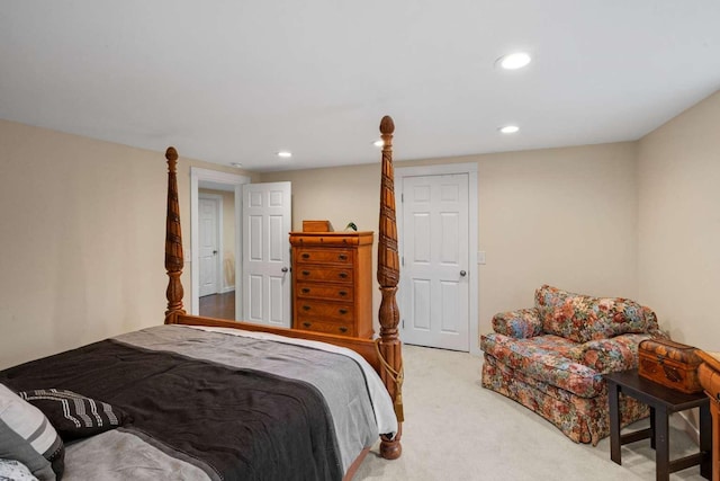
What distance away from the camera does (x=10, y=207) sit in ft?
8.51

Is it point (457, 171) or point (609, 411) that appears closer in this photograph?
point (609, 411)

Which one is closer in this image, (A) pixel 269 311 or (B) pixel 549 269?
(B) pixel 549 269

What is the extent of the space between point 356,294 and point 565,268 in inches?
84.3

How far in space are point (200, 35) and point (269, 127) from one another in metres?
1.34

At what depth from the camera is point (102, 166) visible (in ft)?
10.4

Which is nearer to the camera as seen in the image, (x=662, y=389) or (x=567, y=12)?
(x=567, y=12)

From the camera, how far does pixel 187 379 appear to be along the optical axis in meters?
1.66

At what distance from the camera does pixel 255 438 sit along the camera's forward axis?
4.00 ft

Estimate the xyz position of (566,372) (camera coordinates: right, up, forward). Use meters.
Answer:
(1.37, -0.87, 2.37)

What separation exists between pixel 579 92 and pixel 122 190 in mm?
3738

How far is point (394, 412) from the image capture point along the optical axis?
2.07 meters

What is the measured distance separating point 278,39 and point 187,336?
1863mm

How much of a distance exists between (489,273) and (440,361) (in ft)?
3.53

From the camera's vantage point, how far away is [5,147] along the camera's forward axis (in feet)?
8.37

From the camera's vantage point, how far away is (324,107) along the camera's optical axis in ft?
7.72

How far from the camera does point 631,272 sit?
3.36 m

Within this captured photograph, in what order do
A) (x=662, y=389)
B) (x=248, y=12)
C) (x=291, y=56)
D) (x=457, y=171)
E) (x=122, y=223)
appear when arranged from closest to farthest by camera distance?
(x=248, y=12) → (x=291, y=56) → (x=662, y=389) → (x=122, y=223) → (x=457, y=171)

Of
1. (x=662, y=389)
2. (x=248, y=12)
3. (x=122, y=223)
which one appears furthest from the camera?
(x=122, y=223)

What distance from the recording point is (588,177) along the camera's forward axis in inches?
137

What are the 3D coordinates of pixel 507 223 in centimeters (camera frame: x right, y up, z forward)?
(157, 18, 379)

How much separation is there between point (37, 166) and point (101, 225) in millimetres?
643

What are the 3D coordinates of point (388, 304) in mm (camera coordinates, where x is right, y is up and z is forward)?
(169, -378, 2109)
